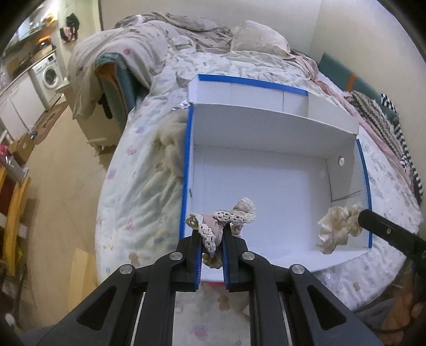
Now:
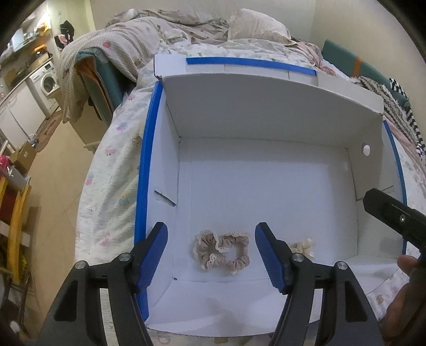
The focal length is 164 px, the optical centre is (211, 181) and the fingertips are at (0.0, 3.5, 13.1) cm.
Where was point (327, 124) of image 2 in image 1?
[309, 142]
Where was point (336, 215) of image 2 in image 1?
[313, 212]
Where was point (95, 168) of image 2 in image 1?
[117, 164]
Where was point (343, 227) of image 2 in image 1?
[318, 222]
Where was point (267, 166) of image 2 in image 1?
[261, 171]
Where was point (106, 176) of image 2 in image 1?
[128, 172]
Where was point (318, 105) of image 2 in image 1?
[302, 129]
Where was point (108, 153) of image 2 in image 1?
[130, 152]
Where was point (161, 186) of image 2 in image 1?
[191, 187]
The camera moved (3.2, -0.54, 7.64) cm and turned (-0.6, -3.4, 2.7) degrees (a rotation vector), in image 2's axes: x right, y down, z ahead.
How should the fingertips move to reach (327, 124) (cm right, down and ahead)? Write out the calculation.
Match in image 1: (309, 142)
Lens distortion: too large to triangulate
Estimated depth: about 19.2 cm
Right of the camera: about 17.5 cm
Down from the camera: about -8.5 cm
Offset = (right, down, depth) - fingertips = (17.5, -8.5, 19.2) - (0.0, 3.5, 13.1) = (17.5, -12.0, 6.1) cm
Would closing now pinch that exact spot? no
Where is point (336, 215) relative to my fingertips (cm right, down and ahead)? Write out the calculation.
Match in image 1: (313, 212)
Lens distortion: too large to triangulate
Estimated depth: about 21.4 cm
Right of the camera: about 21.3 cm
Down from the camera: about 5.9 cm
Offset = (right, down, depth) - fingertips = (21.3, 5.9, 21.4) - (0.0, 3.5, 13.1) = (21.3, 2.4, 8.3) cm
Would closing now pinch that exact spot? no
